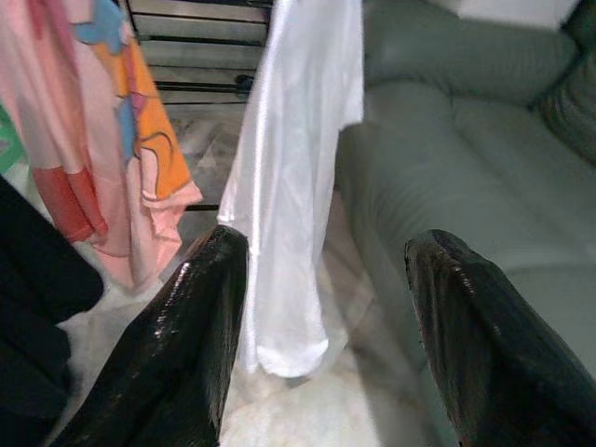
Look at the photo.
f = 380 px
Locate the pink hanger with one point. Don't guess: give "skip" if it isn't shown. skip
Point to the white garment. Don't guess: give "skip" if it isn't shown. column 298, row 168
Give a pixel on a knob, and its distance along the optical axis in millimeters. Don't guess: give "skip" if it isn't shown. skip
